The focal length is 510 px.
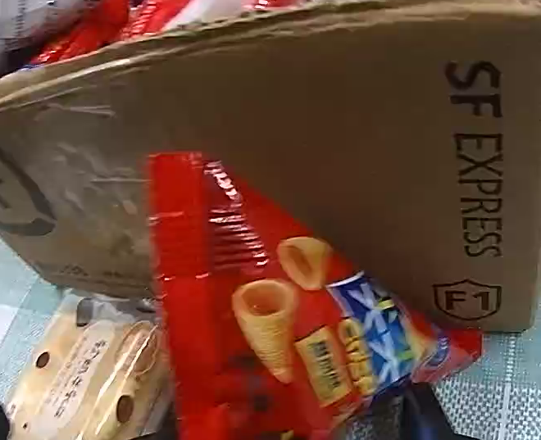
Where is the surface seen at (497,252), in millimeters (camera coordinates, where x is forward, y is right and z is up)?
(102, 50, -6)

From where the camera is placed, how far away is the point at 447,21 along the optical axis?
0.067m

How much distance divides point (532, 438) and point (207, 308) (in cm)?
9.2

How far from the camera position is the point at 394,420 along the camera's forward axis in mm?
126

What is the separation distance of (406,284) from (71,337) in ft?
0.376

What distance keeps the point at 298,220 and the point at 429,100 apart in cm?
4.5

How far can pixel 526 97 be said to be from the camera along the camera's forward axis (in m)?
0.072

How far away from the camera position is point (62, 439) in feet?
0.437

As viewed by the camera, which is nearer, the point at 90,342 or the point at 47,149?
the point at 47,149

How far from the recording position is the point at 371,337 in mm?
103

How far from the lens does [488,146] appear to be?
0.082 metres

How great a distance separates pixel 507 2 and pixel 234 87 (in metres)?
0.050

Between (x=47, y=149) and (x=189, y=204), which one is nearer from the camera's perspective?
(x=189, y=204)

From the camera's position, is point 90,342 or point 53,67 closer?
point 53,67

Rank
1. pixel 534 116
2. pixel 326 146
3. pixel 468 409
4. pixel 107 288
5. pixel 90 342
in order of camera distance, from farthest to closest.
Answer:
pixel 107 288, pixel 90 342, pixel 468 409, pixel 326 146, pixel 534 116

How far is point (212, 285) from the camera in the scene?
0.085 meters

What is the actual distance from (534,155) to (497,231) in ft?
0.074

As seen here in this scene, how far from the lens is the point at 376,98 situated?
8.2cm

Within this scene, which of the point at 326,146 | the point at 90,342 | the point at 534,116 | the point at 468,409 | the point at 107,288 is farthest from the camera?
the point at 107,288

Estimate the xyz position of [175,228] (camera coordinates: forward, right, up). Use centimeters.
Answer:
(8.6, -1.6, -0.1)

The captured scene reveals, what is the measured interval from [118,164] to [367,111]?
0.065m

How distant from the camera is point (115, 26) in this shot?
153mm

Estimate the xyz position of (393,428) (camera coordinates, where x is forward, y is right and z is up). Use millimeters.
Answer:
(125, 33, -56)
